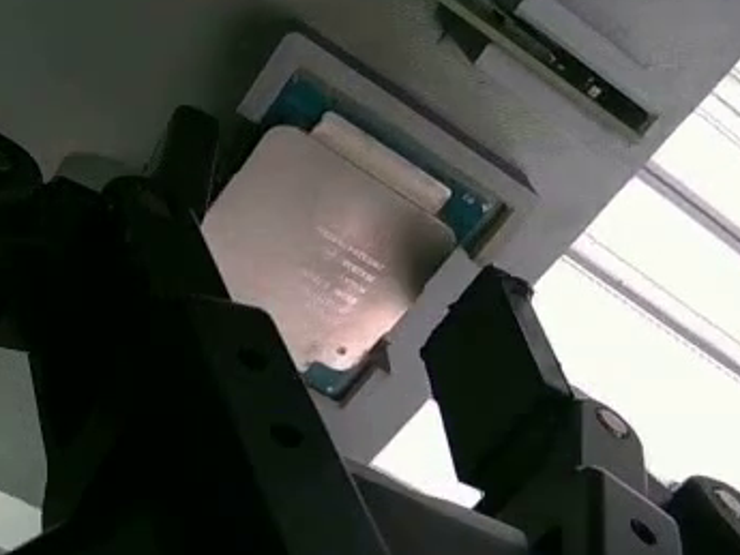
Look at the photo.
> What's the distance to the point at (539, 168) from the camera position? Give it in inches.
It's roughly 6.7 in from the lens.
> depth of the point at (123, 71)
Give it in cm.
Estimated at 15.5 cm.
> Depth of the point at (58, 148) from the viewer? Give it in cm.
The point at (58, 148) sits about 16.1 cm away.
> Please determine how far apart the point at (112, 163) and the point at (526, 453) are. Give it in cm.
About 7.4 cm apart.
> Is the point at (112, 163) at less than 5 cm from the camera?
no
